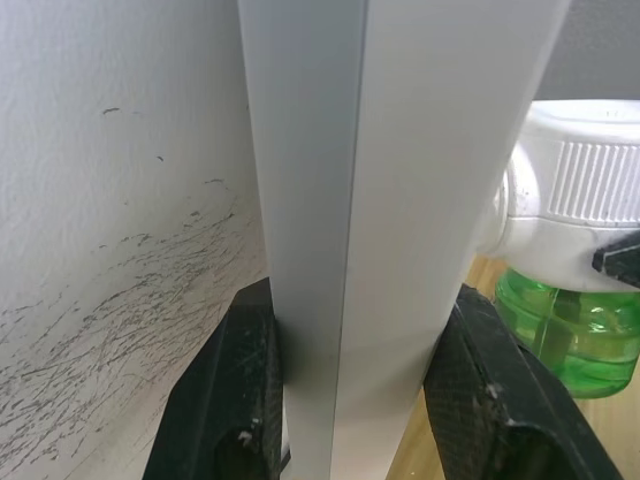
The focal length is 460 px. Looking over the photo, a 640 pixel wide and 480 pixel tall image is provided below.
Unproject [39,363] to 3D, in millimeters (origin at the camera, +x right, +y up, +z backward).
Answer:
(-61, -27, -96)

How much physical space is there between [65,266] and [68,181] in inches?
0.73

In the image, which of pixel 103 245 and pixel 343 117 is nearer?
pixel 343 117

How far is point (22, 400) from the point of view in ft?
0.313

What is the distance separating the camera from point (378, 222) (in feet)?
0.186

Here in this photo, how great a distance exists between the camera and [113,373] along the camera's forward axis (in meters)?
0.118

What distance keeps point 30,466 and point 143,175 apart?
0.075m

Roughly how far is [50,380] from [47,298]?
0.022 meters

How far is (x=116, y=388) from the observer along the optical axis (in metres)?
0.122

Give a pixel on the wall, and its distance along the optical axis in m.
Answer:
(92,215), 0.094 m

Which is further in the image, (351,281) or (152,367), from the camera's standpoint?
(152,367)

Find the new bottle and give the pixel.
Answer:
(570, 326)

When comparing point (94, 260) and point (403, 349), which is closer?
point (403, 349)

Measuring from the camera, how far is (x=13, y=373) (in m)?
0.091

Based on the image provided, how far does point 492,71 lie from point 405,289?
29 millimetres

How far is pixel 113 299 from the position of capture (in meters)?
0.108

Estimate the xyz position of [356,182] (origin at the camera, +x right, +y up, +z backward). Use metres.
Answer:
(0.004, 0.007, -0.054)

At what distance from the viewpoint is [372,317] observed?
6.5 centimetres

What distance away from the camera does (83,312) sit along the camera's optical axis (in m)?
0.102
